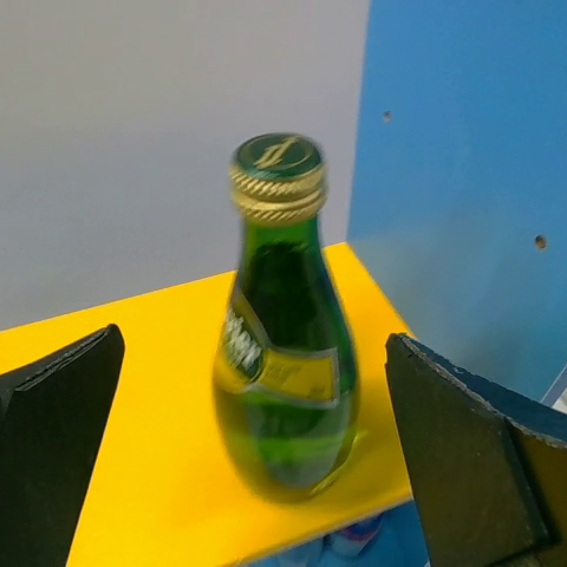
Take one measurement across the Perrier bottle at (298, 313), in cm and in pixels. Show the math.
Actual size ≈ 4.2 cm
Opposite edges: (223, 323), (339, 309)
Apparent size = √((339 − 223)² + (323 − 309)²) = 117 px
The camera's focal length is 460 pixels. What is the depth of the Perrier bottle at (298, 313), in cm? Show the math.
Distance = focal length × actual size / apparent size = 460 × 4.2 / 117 = 16.5 cm
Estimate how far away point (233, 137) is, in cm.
47.6
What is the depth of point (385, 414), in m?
0.28
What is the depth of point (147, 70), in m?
0.41
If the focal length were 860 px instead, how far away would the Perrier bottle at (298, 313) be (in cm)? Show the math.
Distance = focal length × actual size / apparent size = 860 × 4.2 / 117 = 30.9 cm
